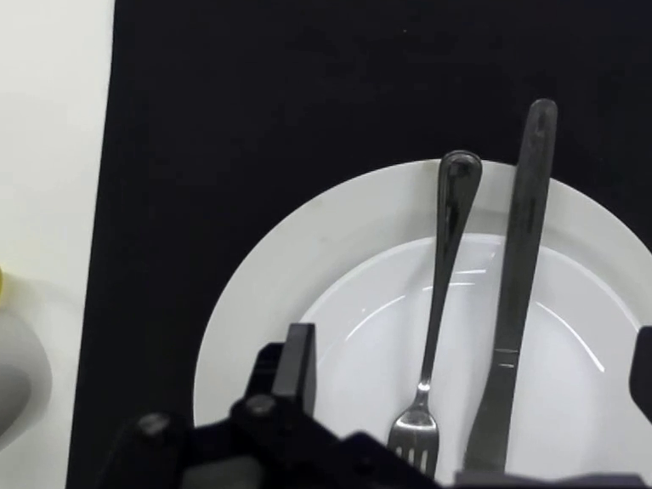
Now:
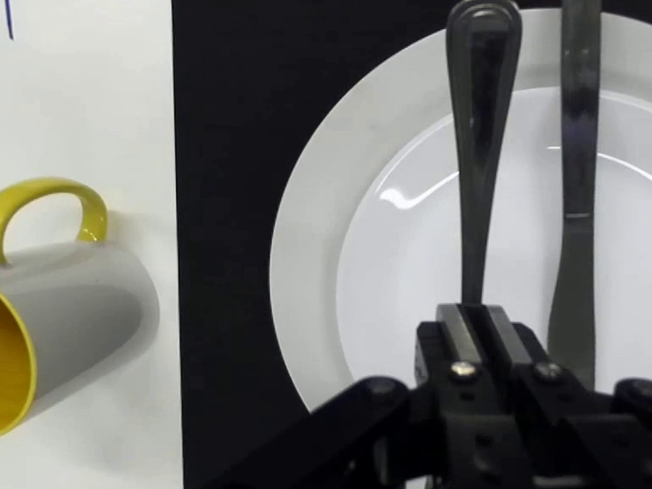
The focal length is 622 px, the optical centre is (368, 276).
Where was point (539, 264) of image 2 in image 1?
[462, 387]
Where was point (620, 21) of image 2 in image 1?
[563, 188]
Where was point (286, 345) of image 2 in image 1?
hidden
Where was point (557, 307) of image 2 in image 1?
[475, 431]
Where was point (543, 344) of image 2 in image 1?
[457, 460]
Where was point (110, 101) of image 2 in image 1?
[21, 154]
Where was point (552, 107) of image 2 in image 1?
[495, 252]
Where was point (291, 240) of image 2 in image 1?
[222, 339]
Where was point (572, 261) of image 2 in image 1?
[495, 392]
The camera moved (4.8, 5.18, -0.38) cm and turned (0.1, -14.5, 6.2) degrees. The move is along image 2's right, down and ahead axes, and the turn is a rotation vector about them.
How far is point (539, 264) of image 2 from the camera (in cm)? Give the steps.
In image 1: (462, 387)
Lens distortion: small
With the camera's turn undone = (462, 387) rotated by (-0.1, 14.5, -6.2) degrees = (646, 376)
Shift in y = 376 - 264 = 112 px
Pixels from centre = 376 - 276 = 100 px
Depth = (focal length * move down - pixels from centre * move ahead) / shift = (622 * 5.18 - 100 * (-0.38)) / 112 = (3221.96 - (-38)) / 112 = 3259.96 / 112 = 29.1 cm
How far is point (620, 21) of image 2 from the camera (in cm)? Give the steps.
In image 1: (563, 188)
Lens distortion: small
With the camera's turn undone = (563, 188) rotated by (-0.1, 14.5, -6.2) degrees = (742, 146)
Shift in y = 146 - 21 = 125 px
Pixels from centre = 146 - 276 = -130 px
Depth = (focal length * move down - pixels from centre * move ahead) / shift = (622 * 5.18 - (-130) * (-0.38)) / 125 = (3221.96 - 49.4) / 125 = 3172.56 / 125 = 25.4 cm
